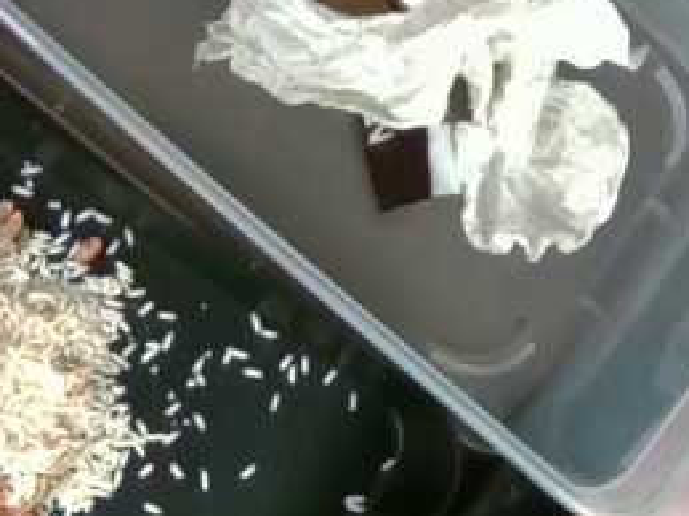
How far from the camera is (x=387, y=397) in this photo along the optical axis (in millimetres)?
310

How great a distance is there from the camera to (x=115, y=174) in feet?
0.987

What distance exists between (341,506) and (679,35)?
0.222 meters

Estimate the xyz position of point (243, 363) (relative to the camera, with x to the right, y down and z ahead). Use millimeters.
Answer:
(-34, 36, 304)

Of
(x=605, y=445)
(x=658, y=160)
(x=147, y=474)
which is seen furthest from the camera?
(x=658, y=160)

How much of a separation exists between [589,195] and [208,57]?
0.468 ft

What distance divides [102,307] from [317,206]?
81mm

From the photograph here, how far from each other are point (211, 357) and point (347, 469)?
2.41 inches

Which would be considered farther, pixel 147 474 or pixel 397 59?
pixel 147 474

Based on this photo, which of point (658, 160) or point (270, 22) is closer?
point (270, 22)

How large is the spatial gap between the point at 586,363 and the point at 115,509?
0.169 m

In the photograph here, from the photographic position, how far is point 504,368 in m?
0.314

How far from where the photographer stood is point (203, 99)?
0.308m

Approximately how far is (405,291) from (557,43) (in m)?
0.102

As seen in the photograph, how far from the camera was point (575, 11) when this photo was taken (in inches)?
10.42

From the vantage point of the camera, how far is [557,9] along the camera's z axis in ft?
0.861

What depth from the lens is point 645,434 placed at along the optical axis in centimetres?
22.7

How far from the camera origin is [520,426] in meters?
0.303

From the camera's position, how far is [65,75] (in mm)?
210

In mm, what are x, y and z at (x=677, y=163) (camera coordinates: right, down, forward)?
(132, -37, 333)

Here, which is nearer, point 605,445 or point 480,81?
point 605,445

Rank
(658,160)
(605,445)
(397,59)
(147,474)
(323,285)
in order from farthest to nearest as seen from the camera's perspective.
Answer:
(658,160) → (147,474) → (397,59) → (605,445) → (323,285)

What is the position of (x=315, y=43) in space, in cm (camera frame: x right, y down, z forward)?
(-0.9, -6.9, 27.7)
